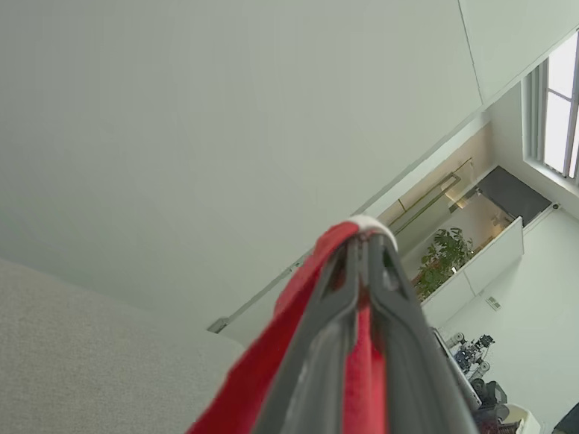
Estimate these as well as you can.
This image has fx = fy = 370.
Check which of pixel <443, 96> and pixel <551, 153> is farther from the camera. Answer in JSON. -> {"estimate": "pixel <551, 153>"}
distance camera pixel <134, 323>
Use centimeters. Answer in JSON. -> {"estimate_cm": 51.4}
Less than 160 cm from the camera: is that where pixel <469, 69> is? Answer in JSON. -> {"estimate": true}
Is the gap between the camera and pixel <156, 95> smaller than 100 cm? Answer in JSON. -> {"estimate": true}
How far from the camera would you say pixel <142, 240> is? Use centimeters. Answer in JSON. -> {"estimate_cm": 80.4}
